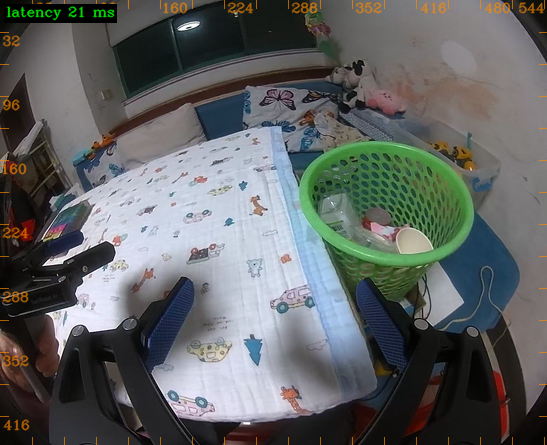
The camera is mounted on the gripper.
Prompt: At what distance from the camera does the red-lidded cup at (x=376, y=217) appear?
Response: 38.1 cm

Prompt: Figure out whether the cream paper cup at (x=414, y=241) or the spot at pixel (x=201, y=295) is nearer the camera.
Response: the spot at pixel (x=201, y=295)

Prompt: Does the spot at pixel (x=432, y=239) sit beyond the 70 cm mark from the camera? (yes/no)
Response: no

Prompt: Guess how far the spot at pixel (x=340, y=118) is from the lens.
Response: 122.6 cm

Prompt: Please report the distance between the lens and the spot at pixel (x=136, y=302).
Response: 23.0 cm

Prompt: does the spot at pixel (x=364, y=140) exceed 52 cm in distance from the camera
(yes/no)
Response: yes

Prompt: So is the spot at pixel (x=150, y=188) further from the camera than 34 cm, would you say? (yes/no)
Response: yes

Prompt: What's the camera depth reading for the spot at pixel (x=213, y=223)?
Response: 32.1 cm

